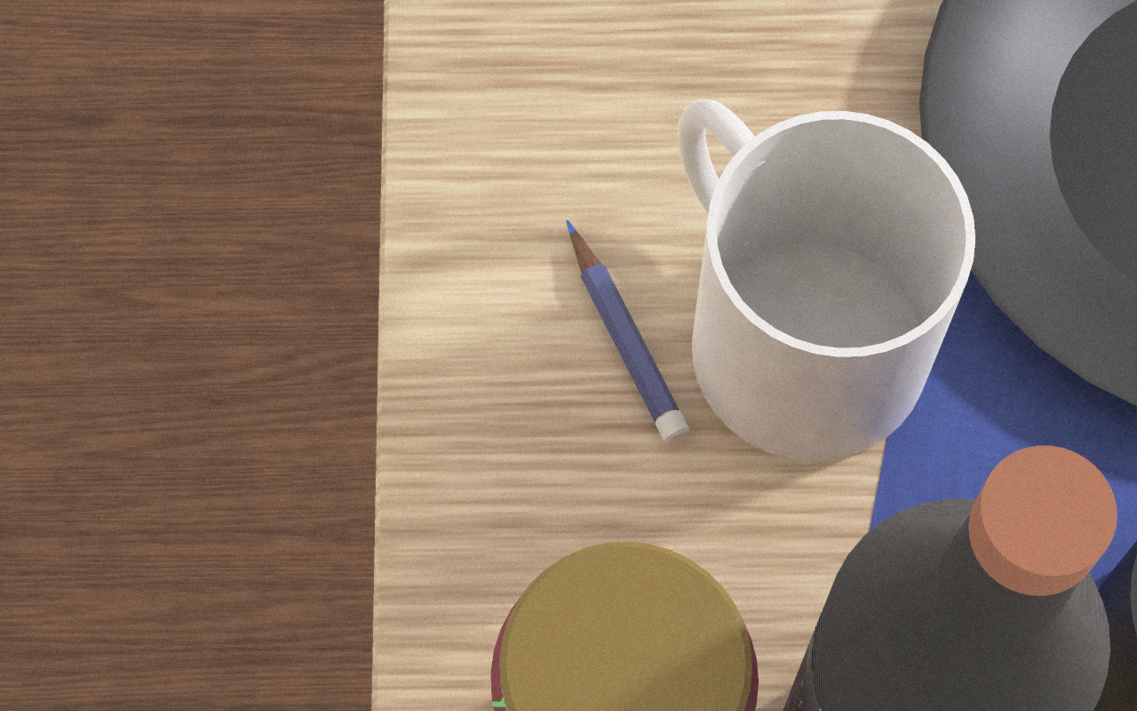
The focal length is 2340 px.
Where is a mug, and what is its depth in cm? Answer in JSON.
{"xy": [822, 274], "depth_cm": 85.6}
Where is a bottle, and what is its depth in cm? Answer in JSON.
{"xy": [973, 600], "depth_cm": 54.9}
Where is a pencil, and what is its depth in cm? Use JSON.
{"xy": [629, 342], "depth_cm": 84.2}
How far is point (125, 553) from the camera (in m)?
1.80
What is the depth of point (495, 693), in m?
0.67
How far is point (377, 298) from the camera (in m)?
1.88
